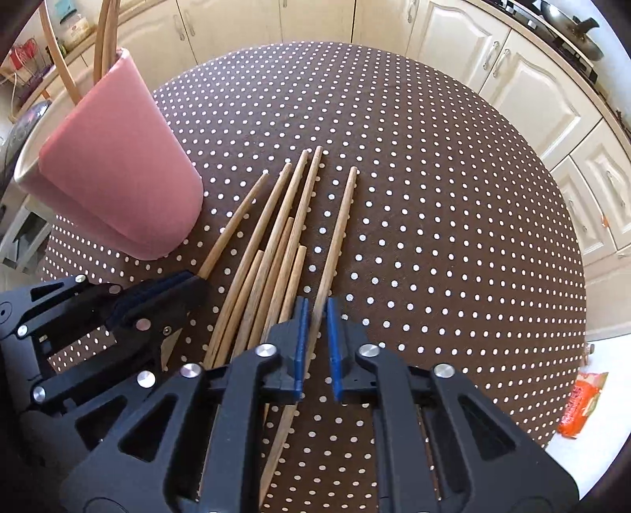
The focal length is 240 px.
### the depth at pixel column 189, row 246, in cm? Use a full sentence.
In camera coordinates, pixel column 189, row 246 has a depth of 13.7 centimeters.

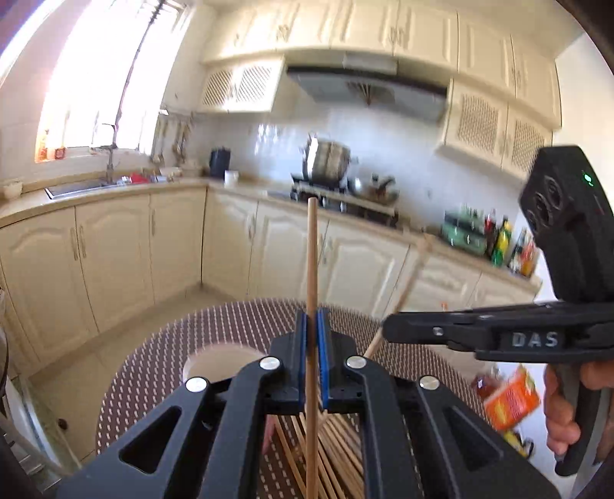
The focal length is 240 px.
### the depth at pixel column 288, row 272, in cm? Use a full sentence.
In camera coordinates, pixel column 288, row 272 has a depth of 132.4 centimeters.

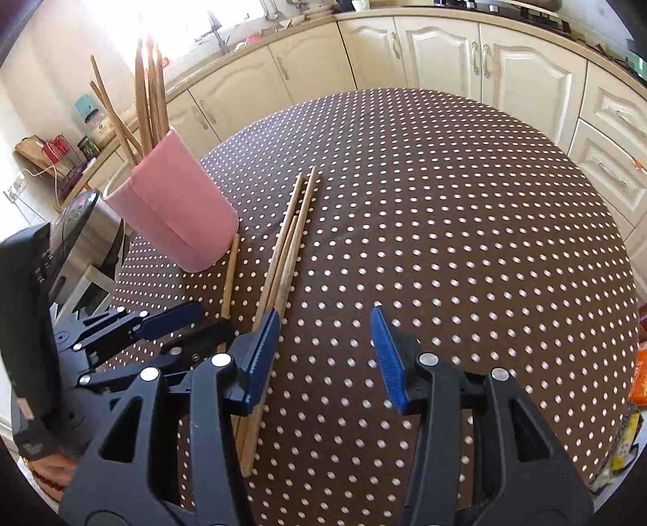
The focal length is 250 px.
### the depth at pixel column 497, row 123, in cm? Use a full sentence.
In camera coordinates, pixel column 497, row 123 has a depth of 21.3 centimeters.

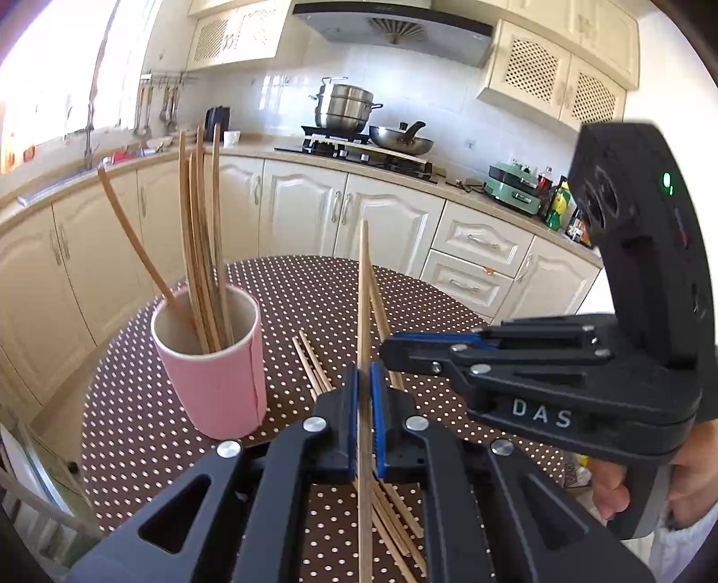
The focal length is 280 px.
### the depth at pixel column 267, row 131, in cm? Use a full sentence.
In camera coordinates, pixel column 267, row 131 has a depth of 161.5 centimeters.

